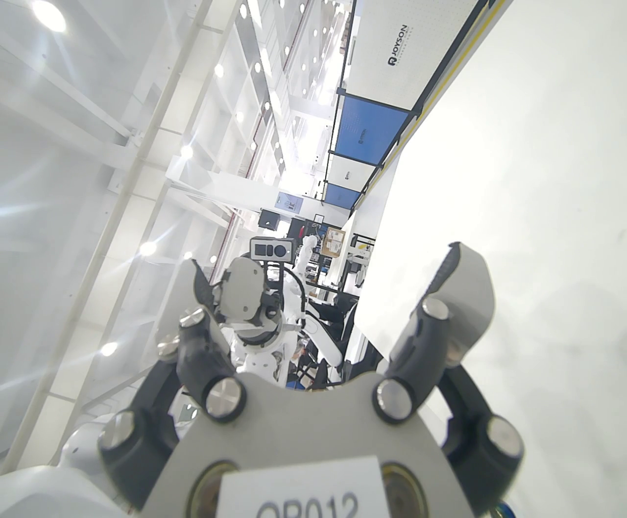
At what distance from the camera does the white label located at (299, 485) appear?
It's roughly 4.6 cm from the lens.
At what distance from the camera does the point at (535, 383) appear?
It's roughly 15.6 cm from the lens.
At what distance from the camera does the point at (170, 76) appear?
It's roughly 315.8 cm from the lens.
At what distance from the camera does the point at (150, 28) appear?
It's roughly 291.1 cm from the lens.
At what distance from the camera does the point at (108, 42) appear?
It's roughly 256.7 cm from the lens.
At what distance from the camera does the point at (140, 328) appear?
It's roughly 384.2 cm from the lens.
